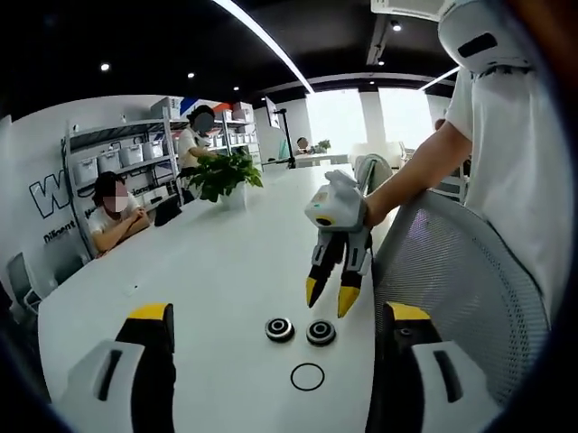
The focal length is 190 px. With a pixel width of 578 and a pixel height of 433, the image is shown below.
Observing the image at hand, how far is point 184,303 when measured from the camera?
13.58 inches

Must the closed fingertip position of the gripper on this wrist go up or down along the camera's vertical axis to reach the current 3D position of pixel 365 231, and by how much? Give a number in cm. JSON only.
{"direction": "up", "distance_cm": 4.2}

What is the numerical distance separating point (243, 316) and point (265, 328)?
0.224ft

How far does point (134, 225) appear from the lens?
0.849 meters

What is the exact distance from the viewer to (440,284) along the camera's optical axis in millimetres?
184

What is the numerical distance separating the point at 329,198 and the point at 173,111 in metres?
3.068

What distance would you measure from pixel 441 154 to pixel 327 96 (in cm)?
605.3

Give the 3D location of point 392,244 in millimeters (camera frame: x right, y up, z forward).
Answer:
(218, -49, 343)

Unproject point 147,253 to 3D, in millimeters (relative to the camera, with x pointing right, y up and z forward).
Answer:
(-542, -131, 604)

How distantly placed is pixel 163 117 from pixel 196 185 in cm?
209.1

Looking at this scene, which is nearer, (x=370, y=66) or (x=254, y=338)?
(x=254, y=338)

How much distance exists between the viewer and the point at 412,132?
174.14 inches

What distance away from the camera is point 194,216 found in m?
0.961

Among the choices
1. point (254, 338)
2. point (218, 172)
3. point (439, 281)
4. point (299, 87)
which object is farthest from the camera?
point (299, 87)

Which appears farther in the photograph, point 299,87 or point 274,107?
point 299,87

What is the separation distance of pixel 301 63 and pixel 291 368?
207.44 inches

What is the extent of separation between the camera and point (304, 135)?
18.194 ft

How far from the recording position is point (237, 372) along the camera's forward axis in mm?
201

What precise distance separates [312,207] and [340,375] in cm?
23.5

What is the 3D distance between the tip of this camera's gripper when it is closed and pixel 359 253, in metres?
0.170

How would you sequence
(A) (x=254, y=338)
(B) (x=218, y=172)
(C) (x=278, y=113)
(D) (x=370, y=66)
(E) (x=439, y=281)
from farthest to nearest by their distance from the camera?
1. (D) (x=370, y=66)
2. (C) (x=278, y=113)
3. (B) (x=218, y=172)
4. (A) (x=254, y=338)
5. (E) (x=439, y=281)

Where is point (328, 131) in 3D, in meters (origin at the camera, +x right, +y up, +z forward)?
(1.315, 2.709, 5.294)

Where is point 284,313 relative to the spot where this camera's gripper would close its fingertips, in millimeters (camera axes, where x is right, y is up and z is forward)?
(-4, -104, 189)

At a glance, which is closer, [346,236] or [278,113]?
[346,236]

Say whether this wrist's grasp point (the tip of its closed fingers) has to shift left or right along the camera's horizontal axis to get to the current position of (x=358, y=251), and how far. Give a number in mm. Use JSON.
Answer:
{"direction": "right", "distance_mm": 99}

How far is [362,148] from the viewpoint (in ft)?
16.967

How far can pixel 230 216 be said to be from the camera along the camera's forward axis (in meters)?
0.835
